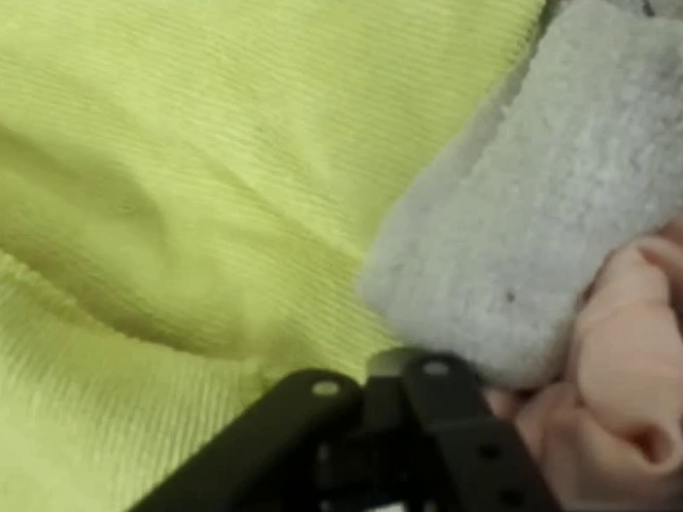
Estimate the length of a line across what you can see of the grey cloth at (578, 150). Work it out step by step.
Physical size ≈ 3.9 cm
Edges: (492, 95), (677, 213)
Size in the image = √((677 - 492)² + (213 - 95)²) = 219 px
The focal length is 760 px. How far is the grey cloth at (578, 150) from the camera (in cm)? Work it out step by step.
Distance from the camera = focal length × physical size / size in the image = 760 × 3.9 / 219 = 13.5 cm
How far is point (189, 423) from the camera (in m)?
0.150
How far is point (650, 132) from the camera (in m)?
0.128
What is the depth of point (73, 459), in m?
0.150
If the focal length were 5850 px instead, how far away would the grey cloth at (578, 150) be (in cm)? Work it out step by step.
Distance from the camera = focal length × physical size / size in the image = 5850 × 3.9 / 219 = 104.2 cm
